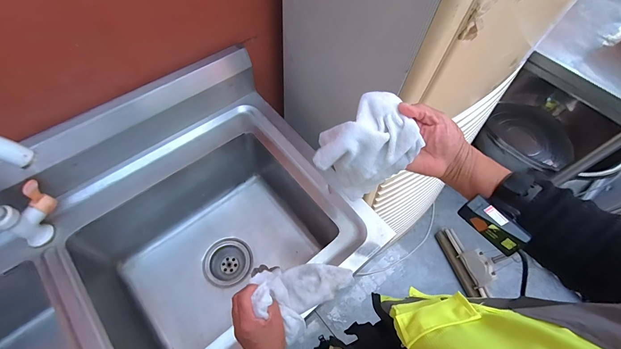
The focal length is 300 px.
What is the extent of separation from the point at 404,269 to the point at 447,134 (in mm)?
1160

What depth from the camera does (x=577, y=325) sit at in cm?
20.8

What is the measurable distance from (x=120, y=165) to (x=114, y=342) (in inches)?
13.38

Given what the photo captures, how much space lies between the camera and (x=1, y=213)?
459 mm

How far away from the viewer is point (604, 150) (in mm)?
1001

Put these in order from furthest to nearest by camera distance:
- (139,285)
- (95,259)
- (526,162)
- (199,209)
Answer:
(526,162) > (199,209) > (139,285) > (95,259)

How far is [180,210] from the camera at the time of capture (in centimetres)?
73.5

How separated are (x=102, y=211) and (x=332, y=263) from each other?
440mm

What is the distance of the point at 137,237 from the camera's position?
2.208ft

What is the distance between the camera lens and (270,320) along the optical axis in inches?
17.15

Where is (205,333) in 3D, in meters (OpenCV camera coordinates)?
(-0.227, 0.346, 0.655)

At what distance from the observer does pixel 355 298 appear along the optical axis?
4.237 ft

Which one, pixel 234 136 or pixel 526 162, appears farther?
pixel 526 162

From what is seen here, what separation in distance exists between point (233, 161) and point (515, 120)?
5.266 ft

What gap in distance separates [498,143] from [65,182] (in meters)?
1.454

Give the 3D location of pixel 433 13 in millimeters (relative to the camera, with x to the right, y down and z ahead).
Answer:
(149, -195, 365)

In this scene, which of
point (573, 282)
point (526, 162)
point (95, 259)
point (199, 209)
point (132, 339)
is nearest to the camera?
point (573, 282)

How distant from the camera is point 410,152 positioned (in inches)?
15.19

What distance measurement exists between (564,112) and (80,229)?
196.8 centimetres

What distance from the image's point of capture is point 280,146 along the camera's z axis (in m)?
0.659

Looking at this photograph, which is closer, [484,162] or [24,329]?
[484,162]

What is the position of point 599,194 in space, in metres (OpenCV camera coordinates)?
(1.354, 0.095, 1.416)

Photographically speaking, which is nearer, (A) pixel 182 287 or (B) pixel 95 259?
(B) pixel 95 259
